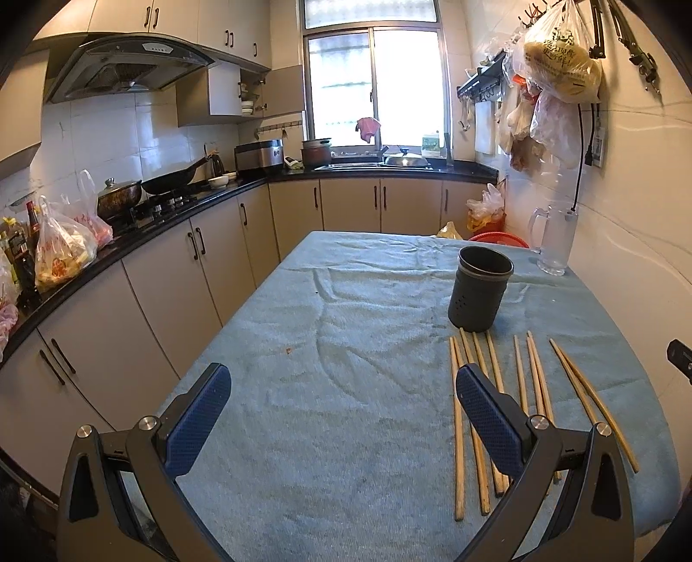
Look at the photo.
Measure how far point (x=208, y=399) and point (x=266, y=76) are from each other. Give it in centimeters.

~240.0cm.

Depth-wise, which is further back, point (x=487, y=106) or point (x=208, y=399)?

Point (x=487, y=106).

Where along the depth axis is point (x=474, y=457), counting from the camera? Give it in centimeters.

~19.0cm.

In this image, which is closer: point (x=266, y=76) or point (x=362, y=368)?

Point (x=362, y=368).

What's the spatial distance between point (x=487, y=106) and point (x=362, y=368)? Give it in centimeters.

~171.9cm.

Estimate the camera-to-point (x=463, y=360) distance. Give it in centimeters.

~29.9cm.

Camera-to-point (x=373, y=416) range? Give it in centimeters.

~24.4cm.

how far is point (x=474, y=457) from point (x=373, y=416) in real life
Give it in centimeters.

~11.1cm.

